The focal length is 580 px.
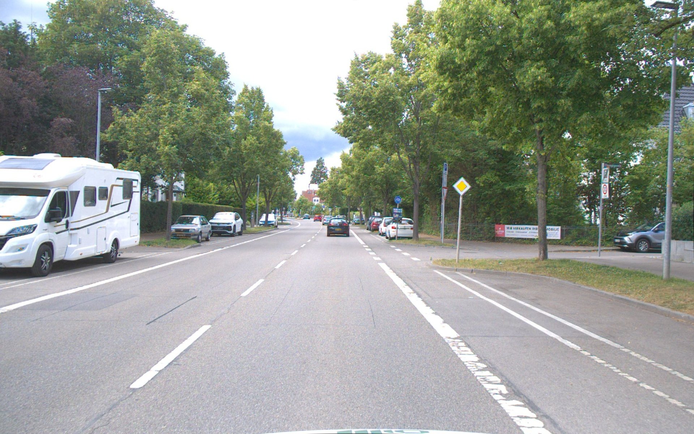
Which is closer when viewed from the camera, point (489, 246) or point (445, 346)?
point (445, 346)

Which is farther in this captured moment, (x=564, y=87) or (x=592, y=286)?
(x=564, y=87)

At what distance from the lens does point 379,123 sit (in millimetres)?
30131

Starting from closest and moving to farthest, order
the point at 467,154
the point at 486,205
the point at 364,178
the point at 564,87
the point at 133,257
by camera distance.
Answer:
the point at 564,87, the point at 133,257, the point at 467,154, the point at 486,205, the point at 364,178

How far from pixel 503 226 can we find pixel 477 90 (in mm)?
16888

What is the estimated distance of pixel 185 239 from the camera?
30532 mm

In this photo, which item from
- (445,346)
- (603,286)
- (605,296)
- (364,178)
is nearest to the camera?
(445,346)

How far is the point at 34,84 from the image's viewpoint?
30.2 m

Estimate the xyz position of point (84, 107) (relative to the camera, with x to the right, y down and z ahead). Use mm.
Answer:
(-13685, -5132, 29814)

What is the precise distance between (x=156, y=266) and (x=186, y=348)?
435 inches

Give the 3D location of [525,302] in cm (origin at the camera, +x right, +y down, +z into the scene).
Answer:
(315, 156, 1067)

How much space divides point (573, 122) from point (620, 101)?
177cm

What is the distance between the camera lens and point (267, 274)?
50.3 feet

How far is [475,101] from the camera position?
820 inches

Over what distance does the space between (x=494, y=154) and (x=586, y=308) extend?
86.3ft

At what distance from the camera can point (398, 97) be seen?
100 feet

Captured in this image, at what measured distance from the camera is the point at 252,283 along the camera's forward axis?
13.3 m

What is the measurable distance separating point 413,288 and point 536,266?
6235 millimetres

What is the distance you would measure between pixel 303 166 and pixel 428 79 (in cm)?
4543

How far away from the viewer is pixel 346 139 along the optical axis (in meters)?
35.3

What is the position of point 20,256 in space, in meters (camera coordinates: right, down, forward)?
(-7.47, 0.92, 13.12)

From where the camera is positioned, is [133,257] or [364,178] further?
[364,178]

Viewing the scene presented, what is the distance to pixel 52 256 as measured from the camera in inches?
555
